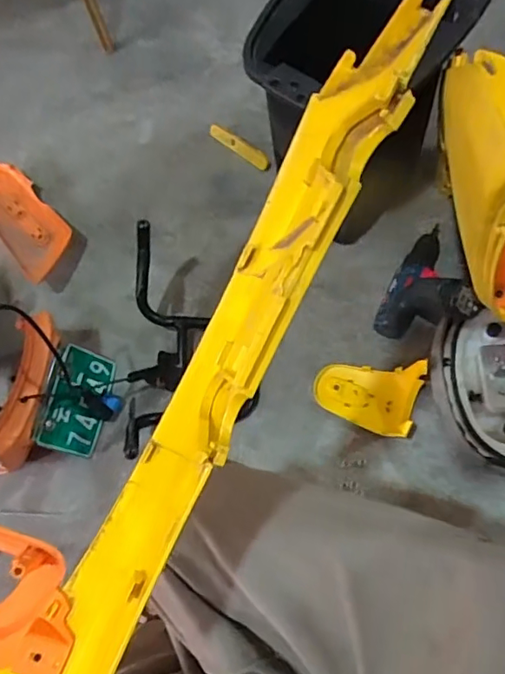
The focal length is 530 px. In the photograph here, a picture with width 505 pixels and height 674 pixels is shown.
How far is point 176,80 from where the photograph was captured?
118.0 centimetres

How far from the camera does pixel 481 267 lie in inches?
21.93

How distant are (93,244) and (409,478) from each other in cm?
71.9

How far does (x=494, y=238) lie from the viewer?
0.484m

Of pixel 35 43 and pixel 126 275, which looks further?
pixel 35 43

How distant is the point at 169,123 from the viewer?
1126 mm

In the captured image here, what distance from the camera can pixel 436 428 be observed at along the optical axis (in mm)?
780

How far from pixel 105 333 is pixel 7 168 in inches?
17.03

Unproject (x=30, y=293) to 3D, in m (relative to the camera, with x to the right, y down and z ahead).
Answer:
(-0.399, -0.078, 0.969)

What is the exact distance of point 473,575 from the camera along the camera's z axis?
33.2 cm

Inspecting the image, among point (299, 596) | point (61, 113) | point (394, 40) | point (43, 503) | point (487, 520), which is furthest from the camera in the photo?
point (61, 113)

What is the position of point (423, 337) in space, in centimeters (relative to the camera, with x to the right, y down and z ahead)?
(27.2, 0.1, 84.7)

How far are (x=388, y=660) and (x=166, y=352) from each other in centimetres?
62.7

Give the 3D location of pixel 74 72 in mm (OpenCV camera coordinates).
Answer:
(-410, -607, 1244)

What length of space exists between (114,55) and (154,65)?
12.7cm

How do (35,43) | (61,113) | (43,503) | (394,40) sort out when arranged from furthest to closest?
(35,43), (61,113), (43,503), (394,40)

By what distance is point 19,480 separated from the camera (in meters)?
0.858

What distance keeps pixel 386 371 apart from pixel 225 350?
597mm

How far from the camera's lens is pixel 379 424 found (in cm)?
78.8

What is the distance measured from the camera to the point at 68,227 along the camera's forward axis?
3.234 feet

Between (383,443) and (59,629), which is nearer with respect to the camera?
(59,629)

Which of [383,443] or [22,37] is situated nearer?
[383,443]

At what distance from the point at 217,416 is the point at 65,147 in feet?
3.331
